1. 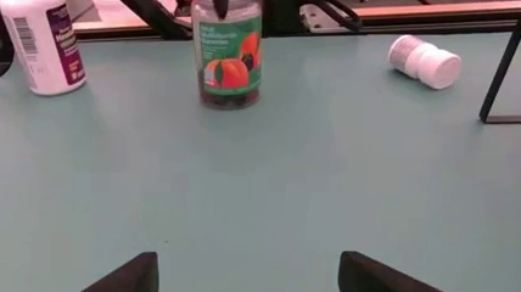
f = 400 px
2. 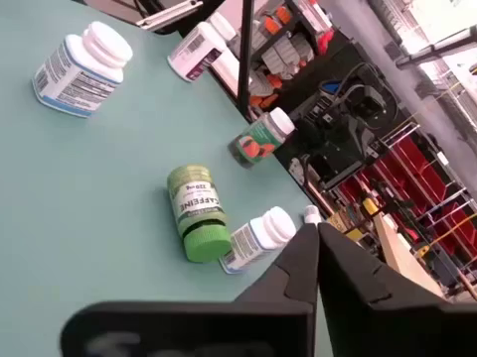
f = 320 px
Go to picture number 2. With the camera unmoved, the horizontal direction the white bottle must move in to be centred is right.
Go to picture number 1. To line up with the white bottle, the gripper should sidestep left.
